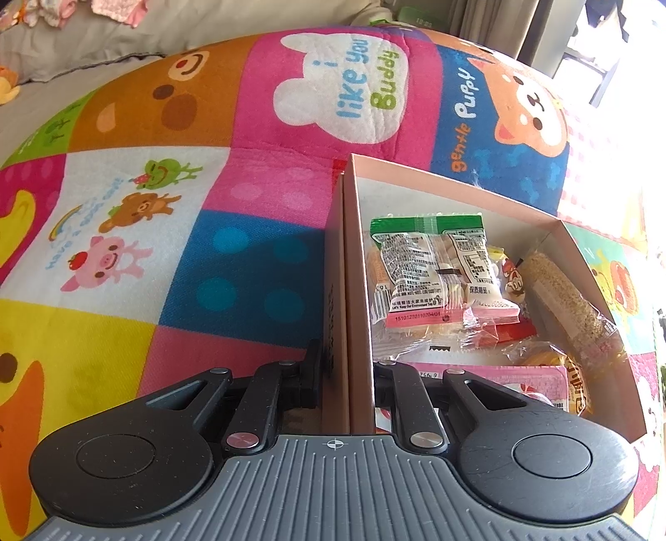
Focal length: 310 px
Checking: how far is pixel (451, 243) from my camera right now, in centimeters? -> 16.5
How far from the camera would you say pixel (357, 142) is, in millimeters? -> 281
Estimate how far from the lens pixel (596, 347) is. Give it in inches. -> 6.1
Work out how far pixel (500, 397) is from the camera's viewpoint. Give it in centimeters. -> 7.4
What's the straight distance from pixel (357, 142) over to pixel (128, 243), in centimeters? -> 22.0
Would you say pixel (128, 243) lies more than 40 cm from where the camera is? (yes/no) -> no
